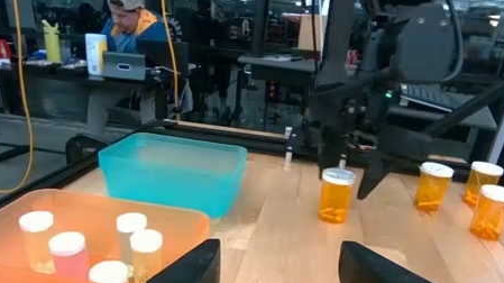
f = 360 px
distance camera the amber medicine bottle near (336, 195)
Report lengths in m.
0.484 meters.
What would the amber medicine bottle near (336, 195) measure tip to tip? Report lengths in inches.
That's around 3.0 inches.
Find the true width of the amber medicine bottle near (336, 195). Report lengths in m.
I'd say 0.040 meters.
